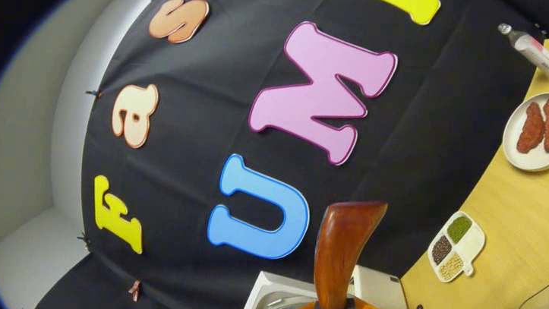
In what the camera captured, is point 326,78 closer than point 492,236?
No

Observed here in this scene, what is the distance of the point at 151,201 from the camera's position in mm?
799

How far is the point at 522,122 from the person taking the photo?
12.82 inches

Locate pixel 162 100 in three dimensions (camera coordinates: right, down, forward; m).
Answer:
(-0.394, -0.220, 0.761)

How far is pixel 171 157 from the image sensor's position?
0.771 metres

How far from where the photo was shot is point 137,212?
81.5 centimetres

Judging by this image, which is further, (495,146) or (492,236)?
(495,146)

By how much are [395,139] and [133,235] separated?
101.6 cm

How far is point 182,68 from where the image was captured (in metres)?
0.729

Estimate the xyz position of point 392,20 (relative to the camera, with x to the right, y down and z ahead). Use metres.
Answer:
(0.289, -0.445, 0.528)

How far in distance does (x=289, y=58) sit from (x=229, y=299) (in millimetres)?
920

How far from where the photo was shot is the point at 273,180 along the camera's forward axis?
2.270ft

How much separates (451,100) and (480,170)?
0.245 meters

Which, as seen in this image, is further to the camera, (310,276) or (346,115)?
(310,276)

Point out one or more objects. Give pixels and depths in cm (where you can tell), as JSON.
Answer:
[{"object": "small divided grain dish", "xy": [455, 245], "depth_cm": 40.2}, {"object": "bottle", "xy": [533, 51]}]

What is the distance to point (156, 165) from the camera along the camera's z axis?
31.00 inches

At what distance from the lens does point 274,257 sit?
2.350 feet

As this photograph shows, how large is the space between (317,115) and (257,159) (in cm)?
21.9
